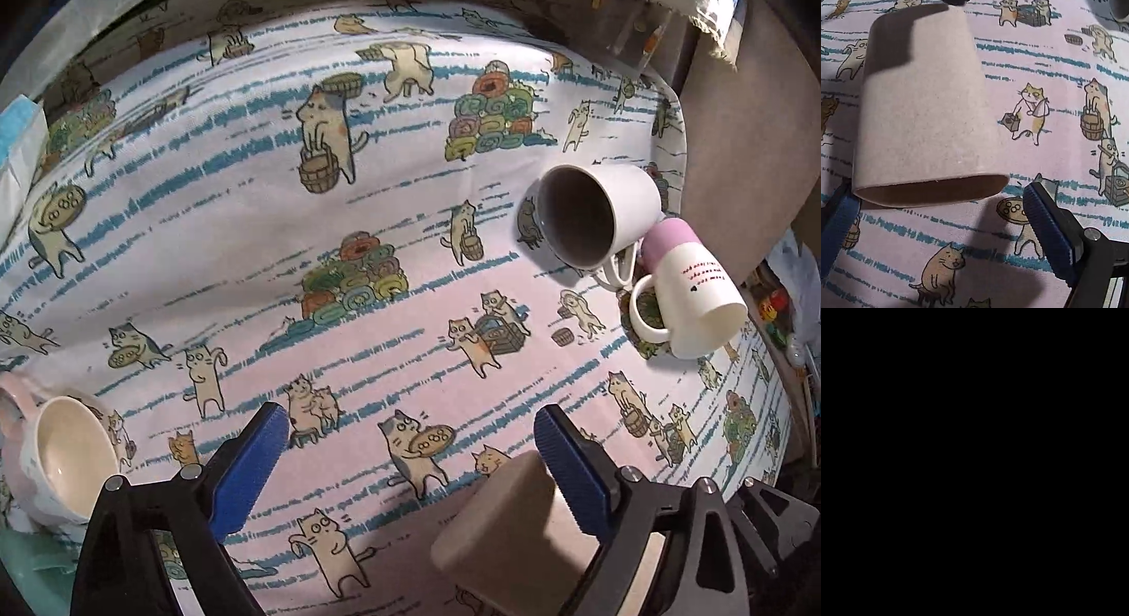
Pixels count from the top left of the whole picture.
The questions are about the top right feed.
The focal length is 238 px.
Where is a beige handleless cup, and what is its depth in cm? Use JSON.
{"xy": [922, 106], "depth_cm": 9.9}
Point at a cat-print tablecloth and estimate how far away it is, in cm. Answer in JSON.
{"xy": [1019, 32], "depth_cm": 18.8}
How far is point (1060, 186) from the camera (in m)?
0.13
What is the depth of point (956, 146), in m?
0.09
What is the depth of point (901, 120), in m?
0.10
